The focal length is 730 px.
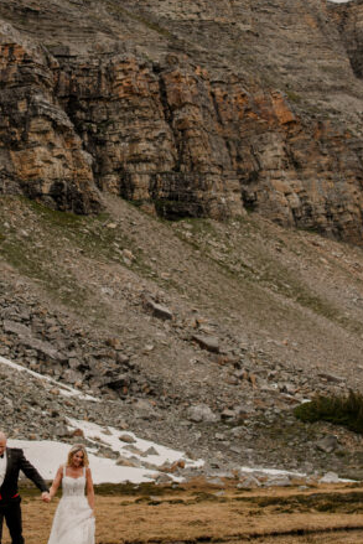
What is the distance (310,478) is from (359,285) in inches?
1575

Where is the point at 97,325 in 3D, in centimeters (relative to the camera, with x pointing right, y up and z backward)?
(-475, -292, -4142)

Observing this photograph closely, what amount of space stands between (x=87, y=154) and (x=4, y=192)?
34.0 feet

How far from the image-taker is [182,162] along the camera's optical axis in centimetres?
6978

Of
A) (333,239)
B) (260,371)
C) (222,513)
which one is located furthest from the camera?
(333,239)

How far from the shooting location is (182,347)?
42.2 meters

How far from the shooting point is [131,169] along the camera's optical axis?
66.9 m

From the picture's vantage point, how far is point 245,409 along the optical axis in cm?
3565

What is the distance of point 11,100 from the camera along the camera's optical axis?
5678cm

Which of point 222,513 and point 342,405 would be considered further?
point 342,405

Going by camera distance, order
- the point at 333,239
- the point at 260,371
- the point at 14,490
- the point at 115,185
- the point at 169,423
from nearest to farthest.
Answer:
1. the point at 14,490
2. the point at 169,423
3. the point at 260,371
4. the point at 115,185
5. the point at 333,239

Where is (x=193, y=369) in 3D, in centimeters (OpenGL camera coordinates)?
(54, -497, -3948)

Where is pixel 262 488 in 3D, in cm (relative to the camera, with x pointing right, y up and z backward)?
(252, -697, -2560)

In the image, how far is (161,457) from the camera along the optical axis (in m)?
29.3

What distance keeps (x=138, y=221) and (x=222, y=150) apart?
58.6 feet

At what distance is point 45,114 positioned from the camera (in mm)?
57054

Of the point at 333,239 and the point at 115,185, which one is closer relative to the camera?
the point at 115,185

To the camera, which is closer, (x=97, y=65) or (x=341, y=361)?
(x=341, y=361)

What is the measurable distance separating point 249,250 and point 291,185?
17.2 metres

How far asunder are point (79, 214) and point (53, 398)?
91.9 ft

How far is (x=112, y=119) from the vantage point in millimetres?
67301

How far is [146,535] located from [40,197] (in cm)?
4271

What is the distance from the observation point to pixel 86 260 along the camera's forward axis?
163ft
